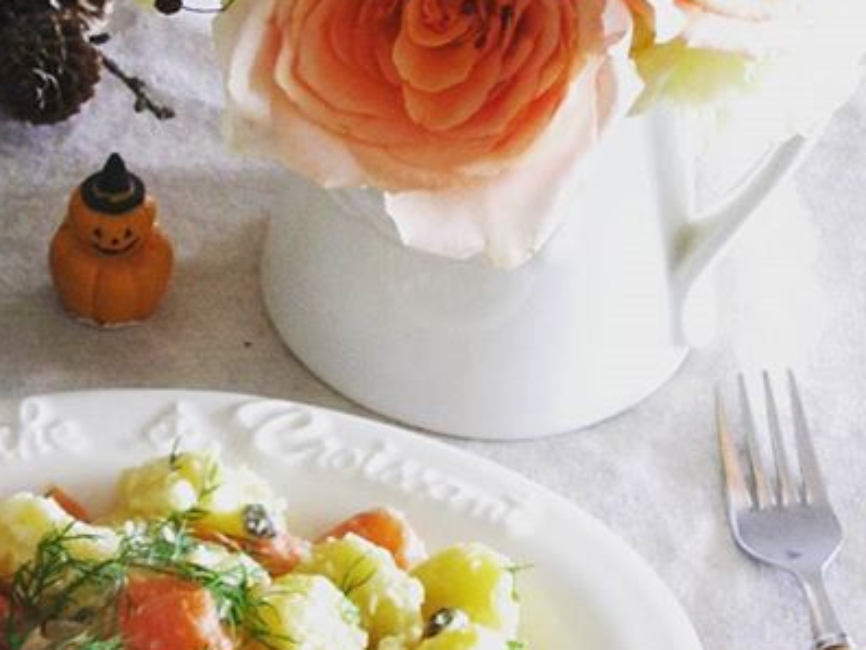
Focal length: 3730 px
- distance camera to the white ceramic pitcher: 89.5 cm.
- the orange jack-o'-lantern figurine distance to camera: 93.4 cm.
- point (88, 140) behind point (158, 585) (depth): 20.4 cm.
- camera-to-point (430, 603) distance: 83.1 cm.
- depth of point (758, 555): 89.2 cm.
